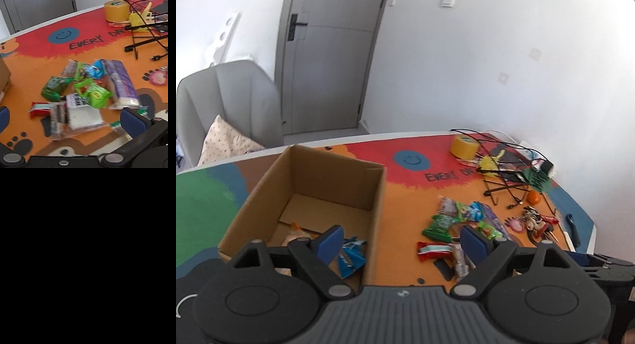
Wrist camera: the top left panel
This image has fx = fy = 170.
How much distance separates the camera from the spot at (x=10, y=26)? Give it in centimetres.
183.0 centimetres
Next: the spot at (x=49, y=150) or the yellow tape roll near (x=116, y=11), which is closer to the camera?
the spot at (x=49, y=150)
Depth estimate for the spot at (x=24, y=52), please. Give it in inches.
18.3 inches
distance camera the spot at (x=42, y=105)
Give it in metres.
0.301 metres
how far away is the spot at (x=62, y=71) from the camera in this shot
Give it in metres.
0.352 metres
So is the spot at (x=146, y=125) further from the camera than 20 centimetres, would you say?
no
